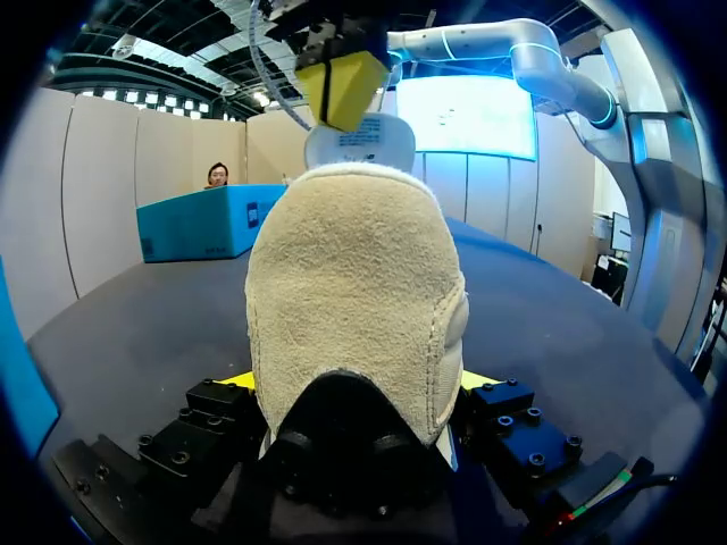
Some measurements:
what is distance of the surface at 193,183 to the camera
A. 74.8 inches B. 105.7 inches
A. 74.8 inches
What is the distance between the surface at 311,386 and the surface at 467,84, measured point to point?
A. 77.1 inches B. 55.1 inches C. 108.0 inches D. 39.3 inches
A. 77.1 inches
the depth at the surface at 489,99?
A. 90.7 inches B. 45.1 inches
B. 45.1 inches
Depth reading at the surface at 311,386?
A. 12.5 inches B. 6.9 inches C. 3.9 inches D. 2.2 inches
D. 2.2 inches
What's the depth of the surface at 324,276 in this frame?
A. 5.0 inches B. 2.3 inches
B. 2.3 inches
